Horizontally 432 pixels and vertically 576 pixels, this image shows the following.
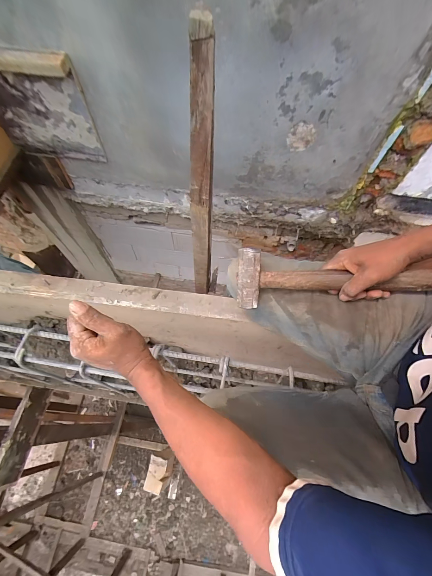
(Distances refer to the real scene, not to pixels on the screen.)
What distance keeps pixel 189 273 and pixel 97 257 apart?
0.749m

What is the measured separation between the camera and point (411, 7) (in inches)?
30.42

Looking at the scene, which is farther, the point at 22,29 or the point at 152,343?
the point at 22,29

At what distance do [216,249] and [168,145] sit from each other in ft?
2.557

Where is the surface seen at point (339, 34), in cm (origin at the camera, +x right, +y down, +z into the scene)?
(33.2, -68.2, 82.9)

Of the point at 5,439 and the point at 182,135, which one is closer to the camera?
the point at 5,439

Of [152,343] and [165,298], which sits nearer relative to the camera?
[165,298]

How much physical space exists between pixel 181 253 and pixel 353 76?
1.317m

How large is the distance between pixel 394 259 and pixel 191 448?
36.0cm

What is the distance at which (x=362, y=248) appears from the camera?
407 millimetres

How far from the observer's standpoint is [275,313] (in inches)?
18.56

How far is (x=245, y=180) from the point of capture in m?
1.280

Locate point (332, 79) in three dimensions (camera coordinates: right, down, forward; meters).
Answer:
(0.352, -0.627, 0.912)

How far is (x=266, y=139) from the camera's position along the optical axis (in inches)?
43.70

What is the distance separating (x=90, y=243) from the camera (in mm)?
1946

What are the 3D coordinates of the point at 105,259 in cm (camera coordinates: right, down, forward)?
(-90.5, -20.7, 211.9)

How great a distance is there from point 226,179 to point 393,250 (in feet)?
3.362

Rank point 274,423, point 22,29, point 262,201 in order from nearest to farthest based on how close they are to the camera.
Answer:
1. point 274,423
2. point 22,29
3. point 262,201

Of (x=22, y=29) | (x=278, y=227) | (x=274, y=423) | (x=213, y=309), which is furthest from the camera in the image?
(x=278, y=227)

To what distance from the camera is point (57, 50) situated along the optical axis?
3.032ft

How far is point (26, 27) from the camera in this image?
35.04 inches

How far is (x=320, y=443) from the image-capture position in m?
0.356

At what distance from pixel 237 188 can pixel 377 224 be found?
71.8 cm
